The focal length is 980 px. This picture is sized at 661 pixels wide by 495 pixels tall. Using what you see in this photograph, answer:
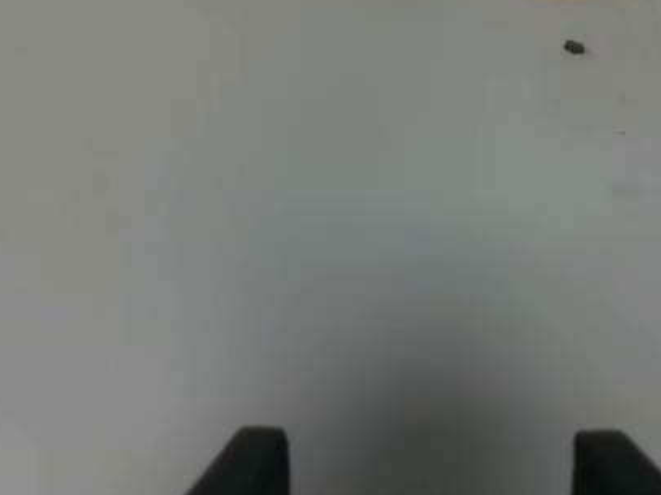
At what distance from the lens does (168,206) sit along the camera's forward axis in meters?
0.405

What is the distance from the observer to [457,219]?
0.396 meters

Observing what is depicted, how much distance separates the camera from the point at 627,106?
42.2 centimetres

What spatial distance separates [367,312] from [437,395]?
42 millimetres

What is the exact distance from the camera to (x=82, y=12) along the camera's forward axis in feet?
1.515

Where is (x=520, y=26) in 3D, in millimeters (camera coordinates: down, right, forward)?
(-102, 88, 448)

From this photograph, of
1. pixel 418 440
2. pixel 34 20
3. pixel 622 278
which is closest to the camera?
pixel 418 440

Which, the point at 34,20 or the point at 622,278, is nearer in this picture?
the point at 622,278

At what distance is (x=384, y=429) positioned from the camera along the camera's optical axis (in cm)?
35.1

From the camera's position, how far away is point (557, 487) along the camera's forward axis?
0.337m

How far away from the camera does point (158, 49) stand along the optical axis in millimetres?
449

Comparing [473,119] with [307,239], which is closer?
[307,239]

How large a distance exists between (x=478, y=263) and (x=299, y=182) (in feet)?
0.269

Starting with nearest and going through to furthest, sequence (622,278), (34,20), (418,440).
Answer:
(418,440), (622,278), (34,20)

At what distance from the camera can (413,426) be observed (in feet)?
1.153

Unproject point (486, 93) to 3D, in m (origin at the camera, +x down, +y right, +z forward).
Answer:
(-0.068, 0.069, 0.429)

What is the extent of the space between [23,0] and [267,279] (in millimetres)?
190

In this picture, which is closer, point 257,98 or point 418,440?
point 418,440

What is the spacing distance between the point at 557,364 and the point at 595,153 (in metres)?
0.100

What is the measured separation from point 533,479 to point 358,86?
18.8cm

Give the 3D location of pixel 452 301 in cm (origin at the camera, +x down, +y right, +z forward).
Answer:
(2.1, 4.7, 37.6)

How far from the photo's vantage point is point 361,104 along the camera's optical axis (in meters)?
0.429

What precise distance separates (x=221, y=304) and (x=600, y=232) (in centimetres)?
15.2
